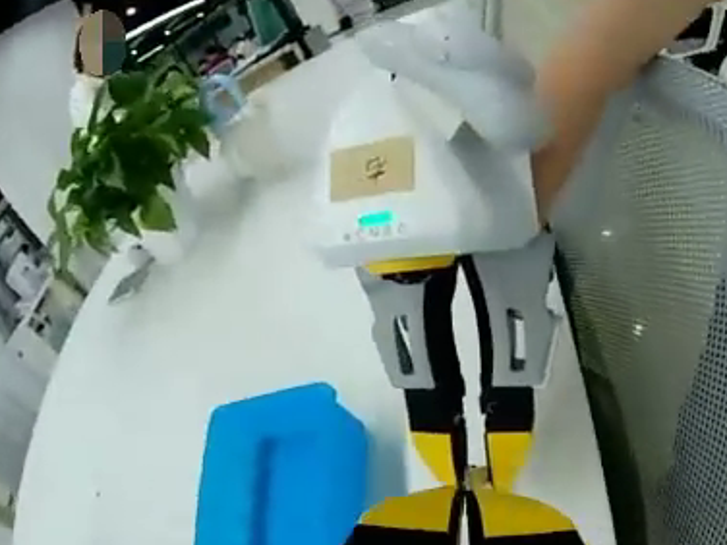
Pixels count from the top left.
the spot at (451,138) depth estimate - 10 cm
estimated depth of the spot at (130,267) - 86 cm
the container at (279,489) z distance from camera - 28 cm
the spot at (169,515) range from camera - 33 cm
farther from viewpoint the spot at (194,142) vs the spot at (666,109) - the spot at (194,142)
